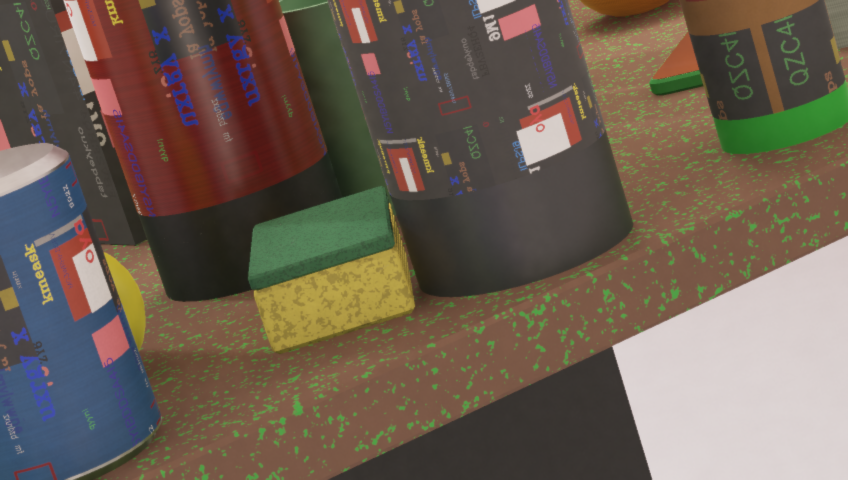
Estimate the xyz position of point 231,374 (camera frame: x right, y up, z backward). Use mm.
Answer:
(-73, -51, -887)

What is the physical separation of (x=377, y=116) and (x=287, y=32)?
0.14m

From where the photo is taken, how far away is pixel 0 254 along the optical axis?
0.79m

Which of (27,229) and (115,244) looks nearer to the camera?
(27,229)

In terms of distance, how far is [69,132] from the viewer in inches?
45.91

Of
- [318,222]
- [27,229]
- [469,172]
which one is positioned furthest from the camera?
[318,222]

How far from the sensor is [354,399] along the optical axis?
83.1 cm

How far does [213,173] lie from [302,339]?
0.417 ft

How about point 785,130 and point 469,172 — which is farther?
point 785,130

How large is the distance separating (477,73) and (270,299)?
0.383 feet

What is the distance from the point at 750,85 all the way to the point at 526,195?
13.3 cm

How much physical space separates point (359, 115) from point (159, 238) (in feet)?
0.35

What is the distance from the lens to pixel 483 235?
0.88 meters

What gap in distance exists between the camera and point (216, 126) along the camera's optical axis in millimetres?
985

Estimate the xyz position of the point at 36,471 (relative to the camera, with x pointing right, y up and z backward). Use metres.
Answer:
(-0.133, -0.079, -0.804)

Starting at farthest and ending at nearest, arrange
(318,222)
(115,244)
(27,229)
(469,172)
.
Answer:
(115,244) → (318,222) → (469,172) → (27,229)

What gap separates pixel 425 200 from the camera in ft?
2.90

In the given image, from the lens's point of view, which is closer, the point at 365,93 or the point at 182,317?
the point at 365,93

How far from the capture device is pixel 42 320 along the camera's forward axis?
0.80 meters

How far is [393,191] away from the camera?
2.959 feet

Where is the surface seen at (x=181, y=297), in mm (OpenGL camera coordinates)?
(-105, -25, -1019)

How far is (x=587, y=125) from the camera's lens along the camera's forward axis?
2.913 feet
